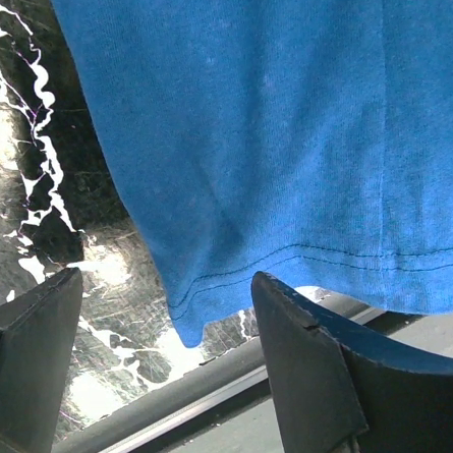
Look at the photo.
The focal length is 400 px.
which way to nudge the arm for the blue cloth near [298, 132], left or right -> Right.
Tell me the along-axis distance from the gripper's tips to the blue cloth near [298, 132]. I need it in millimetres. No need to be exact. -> ~25 millimeters.
